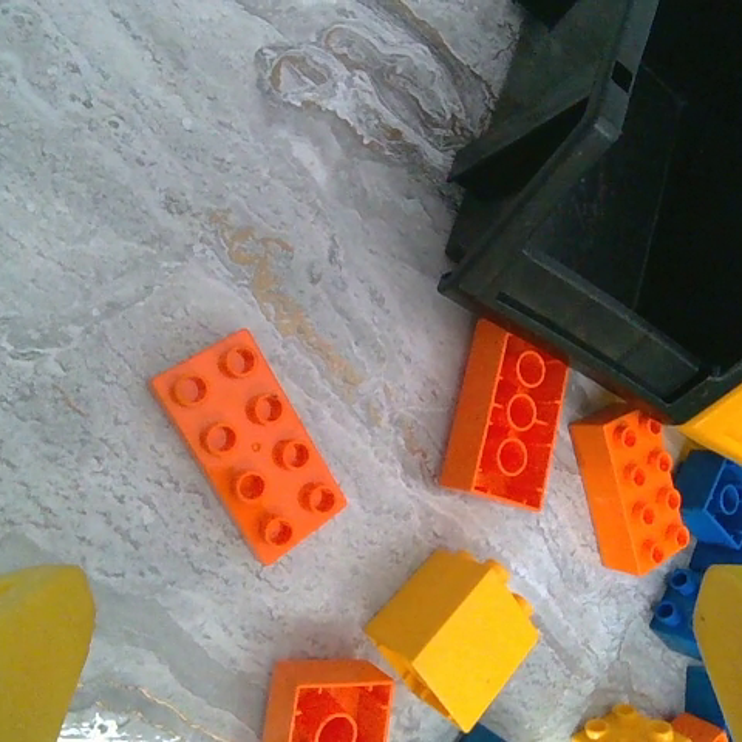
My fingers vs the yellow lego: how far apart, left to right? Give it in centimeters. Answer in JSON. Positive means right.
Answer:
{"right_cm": 1.9}
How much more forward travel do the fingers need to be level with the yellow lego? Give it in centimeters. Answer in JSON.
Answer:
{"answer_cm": 6.1}
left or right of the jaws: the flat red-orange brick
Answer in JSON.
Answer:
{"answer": "left"}
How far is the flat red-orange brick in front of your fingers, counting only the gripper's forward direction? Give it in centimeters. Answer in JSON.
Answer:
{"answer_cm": 8.2}
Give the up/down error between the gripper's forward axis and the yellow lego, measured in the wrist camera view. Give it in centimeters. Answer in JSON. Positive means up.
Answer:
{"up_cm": -7.7}
